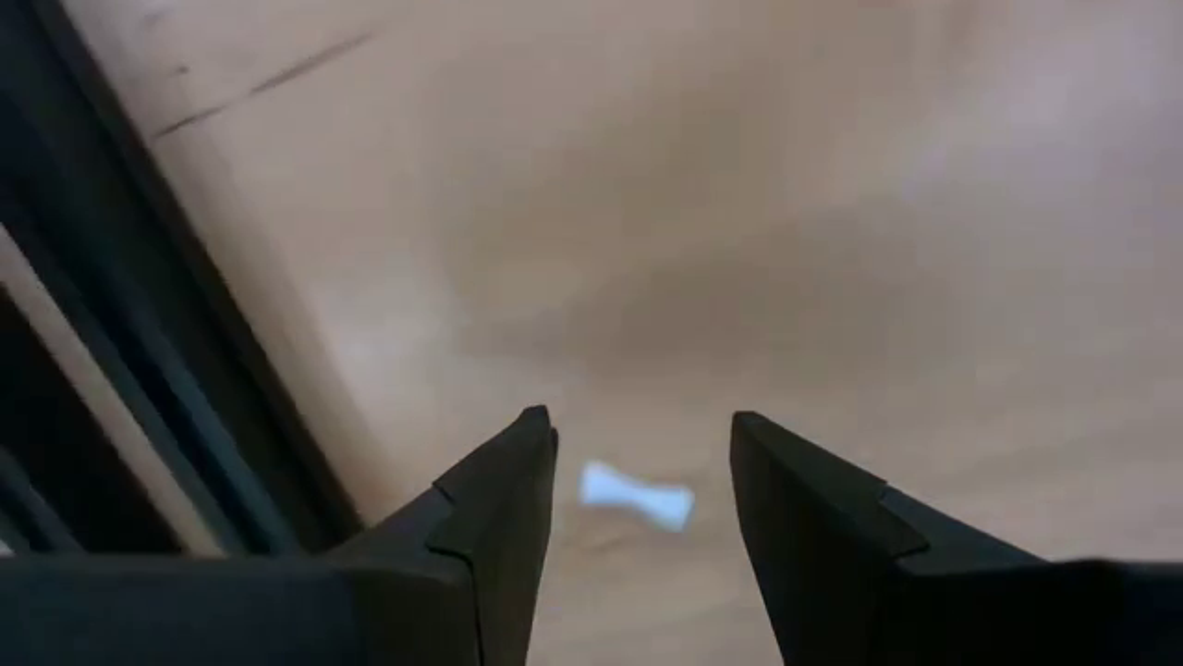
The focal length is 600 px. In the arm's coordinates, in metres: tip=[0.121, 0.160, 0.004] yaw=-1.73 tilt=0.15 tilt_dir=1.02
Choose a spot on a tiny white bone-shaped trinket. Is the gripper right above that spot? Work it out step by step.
Tiny white bone-shaped trinket: pixel (638, 494)
Going straight down, the gripper lands at: (655, 405)
Offset right in the picture ≈ -0.003 m
Offset up in the picture ≈ -0.023 m
Picture right, in the arm's axes = (cos(yaw), sin(yaw)) = (cos(-1.73), sin(-1.73)) = (-0.159, -0.987)
Picture up, in the arm's axes = (-sin(yaw), cos(yaw)) = (0.987, -0.159)
Move = offset right · picture right + offset up · picture up = -0.003 · (-0.159, -0.987) + (-0.023) · (0.987, -0.159) = (-0.022, 0.007) m
Goal = tip + move = (0.121, 0.160) + (-0.022, 0.007) = (0.099, 0.167) m
Length of the move = √((-0.022)² + 0.007²) = 0.023 m
Lined up (within 0.02 m)? 0.023 ≥ 0.02, so no
